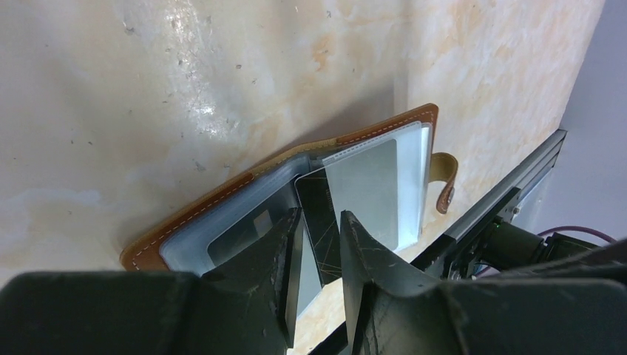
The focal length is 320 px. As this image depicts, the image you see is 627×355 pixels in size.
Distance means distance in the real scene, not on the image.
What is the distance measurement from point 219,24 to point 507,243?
16.04 inches

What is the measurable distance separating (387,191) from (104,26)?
136 millimetres

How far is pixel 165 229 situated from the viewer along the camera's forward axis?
0.388ft

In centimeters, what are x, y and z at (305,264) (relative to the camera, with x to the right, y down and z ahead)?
(-0.7, 4.7, 17.2)

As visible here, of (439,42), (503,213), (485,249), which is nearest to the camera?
(439,42)

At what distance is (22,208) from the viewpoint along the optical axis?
9.0 centimetres

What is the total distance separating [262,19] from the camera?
117 millimetres

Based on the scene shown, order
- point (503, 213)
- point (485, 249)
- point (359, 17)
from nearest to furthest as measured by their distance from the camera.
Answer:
point (359, 17)
point (485, 249)
point (503, 213)

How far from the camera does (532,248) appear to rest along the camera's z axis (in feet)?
1.22

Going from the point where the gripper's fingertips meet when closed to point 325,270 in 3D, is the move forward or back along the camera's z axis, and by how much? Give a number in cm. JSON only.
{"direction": "forward", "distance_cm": 3.6}

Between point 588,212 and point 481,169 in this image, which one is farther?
point 588,212

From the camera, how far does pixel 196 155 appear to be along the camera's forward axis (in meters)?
0.12

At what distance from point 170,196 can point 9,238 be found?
45 mm

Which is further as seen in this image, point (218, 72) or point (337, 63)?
point (337, 63)

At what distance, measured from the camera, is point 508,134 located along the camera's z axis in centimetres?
36.4

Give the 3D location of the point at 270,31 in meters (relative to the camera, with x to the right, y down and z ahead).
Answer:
(-0.018, -0.056, 0.121)

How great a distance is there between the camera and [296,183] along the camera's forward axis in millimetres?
144

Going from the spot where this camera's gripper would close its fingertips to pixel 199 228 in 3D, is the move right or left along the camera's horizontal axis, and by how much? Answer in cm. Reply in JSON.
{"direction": "left", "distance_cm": 4.6}

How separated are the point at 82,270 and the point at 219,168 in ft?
0.19

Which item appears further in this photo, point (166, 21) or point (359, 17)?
point (359, 17)

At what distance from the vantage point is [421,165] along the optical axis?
172 mm

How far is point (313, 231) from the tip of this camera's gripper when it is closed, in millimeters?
17

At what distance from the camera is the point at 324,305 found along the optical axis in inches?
8.97

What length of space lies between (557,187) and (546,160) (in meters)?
0.11

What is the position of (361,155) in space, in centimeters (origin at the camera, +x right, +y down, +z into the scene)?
(2.0, -1.0, 15.3)

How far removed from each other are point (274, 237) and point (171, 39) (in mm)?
71

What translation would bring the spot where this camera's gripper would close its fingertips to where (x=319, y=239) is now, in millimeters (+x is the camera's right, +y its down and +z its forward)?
(0, 14, 20)
